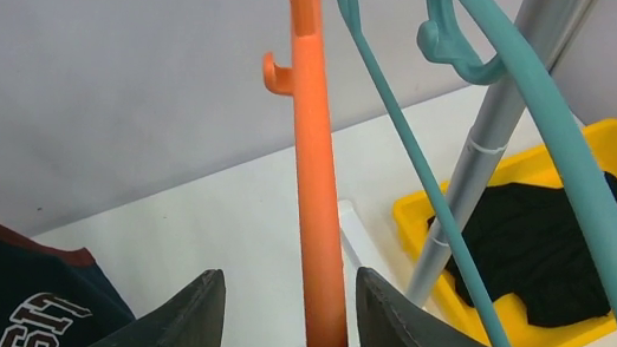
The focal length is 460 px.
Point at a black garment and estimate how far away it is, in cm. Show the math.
Position in the image: (523, 235)
Opposite edges: (503, 186), (559, 326)
Size in the image = √((559 - 503)² + (326 - 186)²) = 151 px
Real size ≈ 20.2 cm
Distance from the camera = focal length × real size / size in the image = 460 × 20.2 / 151 = 61.5 cm
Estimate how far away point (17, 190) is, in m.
0.602
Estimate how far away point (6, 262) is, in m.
0.319
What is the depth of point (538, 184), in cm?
66.9
